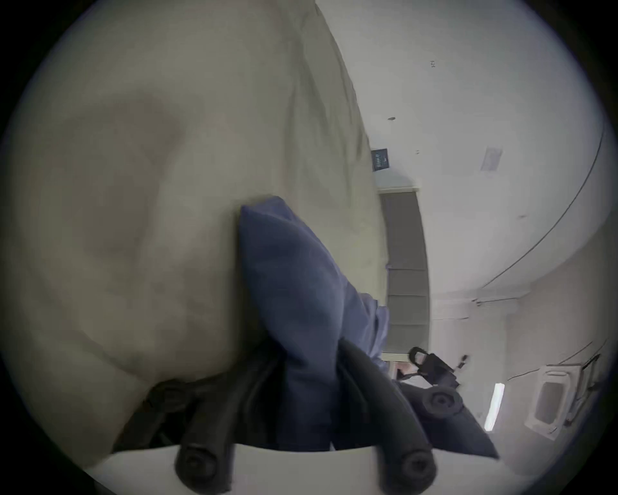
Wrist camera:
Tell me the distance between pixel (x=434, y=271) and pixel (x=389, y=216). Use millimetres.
1596
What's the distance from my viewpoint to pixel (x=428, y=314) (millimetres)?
840
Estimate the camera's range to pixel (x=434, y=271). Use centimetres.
213.6
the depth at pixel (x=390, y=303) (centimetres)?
93.7
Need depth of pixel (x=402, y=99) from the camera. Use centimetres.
69.0
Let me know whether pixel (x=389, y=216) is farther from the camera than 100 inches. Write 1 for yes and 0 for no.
0
